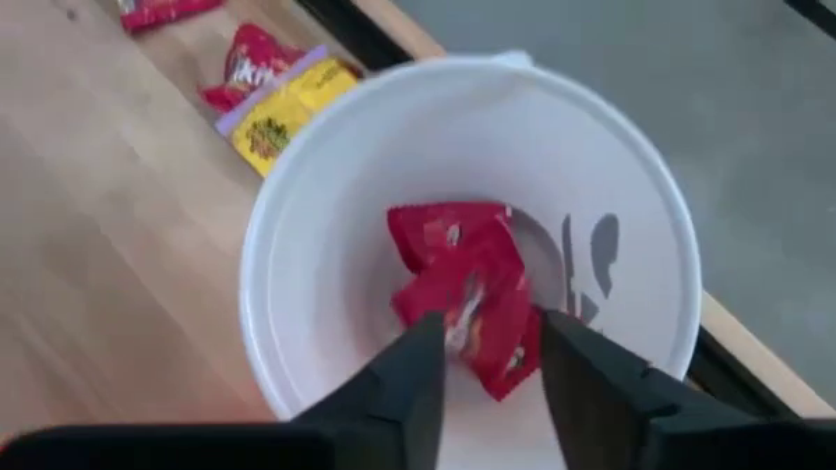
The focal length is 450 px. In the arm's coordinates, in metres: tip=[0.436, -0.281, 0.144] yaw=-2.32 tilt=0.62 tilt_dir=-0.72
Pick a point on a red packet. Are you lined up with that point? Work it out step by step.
Red packet: at (429, 228)
Where the gripper would land if it went straight down: (482, 350)
Error right in the picture ≈ -0.027 m
Error up in the picture ≈ 0.063 m
Picture right, in the arm's axes = (cos(yaw), sin(yaw)) = (cos(-2.32), sin(-2.32)) = (-0.681, -0.732)
Picture up, in the arm's axes = (-sin(yaw), cos(yaw)) = (0.732, -0.681)
Move = error right × picture right + error up × picture up = -0.027 × (-0.681, -0.732) + 0.063 × (0.732, -0.681) = (0.065, -0.023) m
Goal = tip + move = (0.436, -0.281) + (0.065, -0.023) = (0.501, -0.304) m
Distance to move = √(0.065² + (-0.023)²) = 0.069 m
Lined up (within 0.02 m)? 0.069 ≥ 0.02, so no
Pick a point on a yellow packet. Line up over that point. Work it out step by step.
Yellow packet: at (265, 131)
Where the gripper would land if it went straight down: (482, 350)
Error right in the picture ≈ -0.124 m
Error up in the picture ≈ 0.125 m
Picture right, in the arm's axes = (cos(yaw), sin(yaw)) = (cos(-2.32), sin(-2.32)) = (-0.681, -0.732)
Picture up, in the arm's axes = (-sin(yaw), cos(yaw)) = (0.732, -0.681)
Move = error right × picture right + error up × picture up = -0.124 × (-0.681, -0.732) + 0.125 × (0.732, -0.681) = (0.176, 0.006) m
Goal = tip + move = (0.436, -0.281) + (0.176, 0.006) = (0.612, -0.275) m
Distance to move = √(0.176² + 0.006²) = 0.176 m
Lined up already (within 0.02 m)? 0.176 ≥ 0.02, so no
